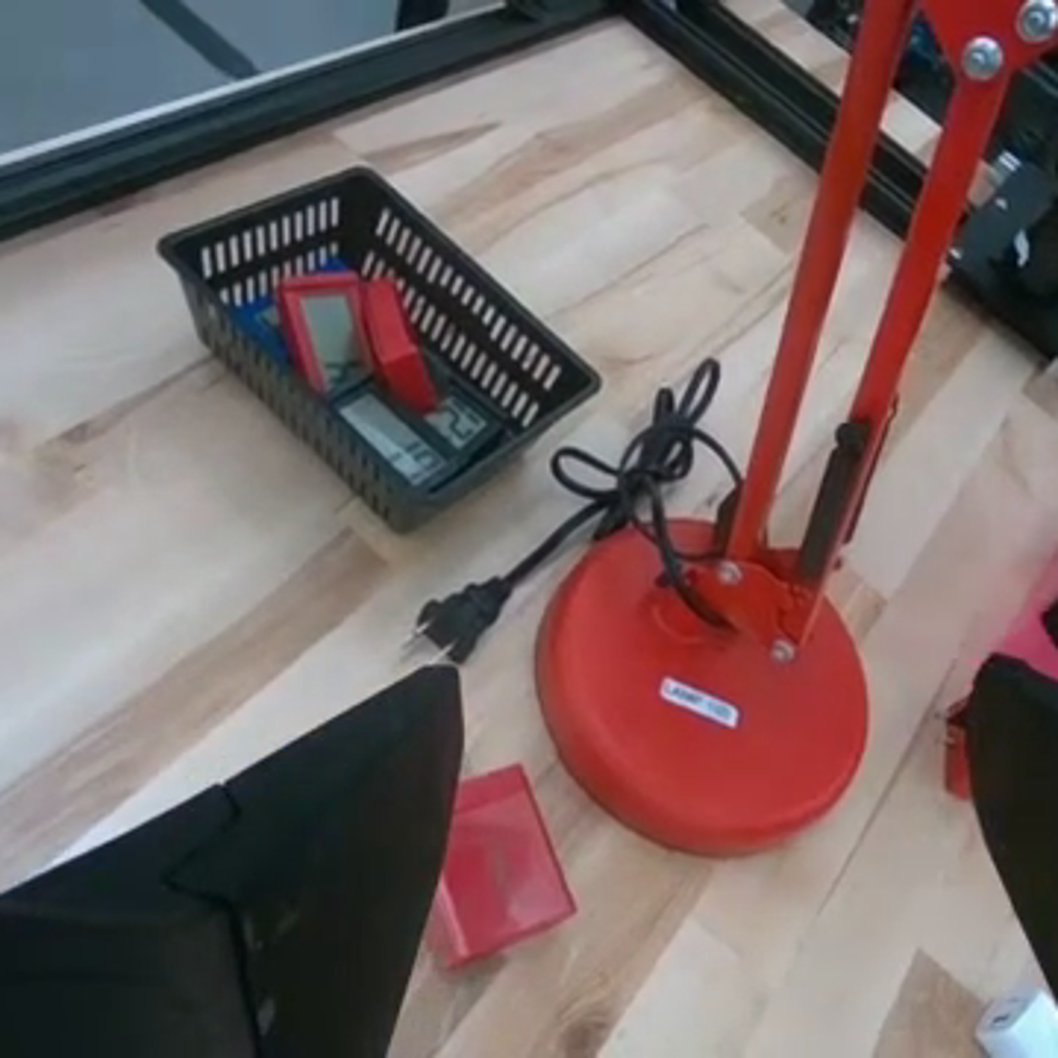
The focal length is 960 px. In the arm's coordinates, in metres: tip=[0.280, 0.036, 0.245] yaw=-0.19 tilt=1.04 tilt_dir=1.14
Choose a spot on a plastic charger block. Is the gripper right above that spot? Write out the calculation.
Plastic charger block: at (501, 897)
Going straight down, the gripper lands at: (365, 1054)
Offset right in the image ≈ 0.034 m
Offset up in the image ≈ 0.046 m
Image right, in the arm's axes = (cos(yaw), sin(yaw)) = (cos(-0.19), sin(-0.19)) = (0.982, -0.189)
Image up, in the arm's axes = (-sin(yaw), cos(yaw)) = (0.189, 0.982)
Move = offset right × image right + offset up × image up = 0.034 × (0.982, -0.189) + 0.046 × (0.189, 0.982) = (0.042, 0.039) m
Goal = tip + move = (0.280, 0.036) + (0.042, 0.039) = (0.322, 0.075) m
Distance to move = √(0.042² + 0.039²) = 0.057 m
Lined up (within 0.02 m)? 0.057 ≥ 0.02, so no
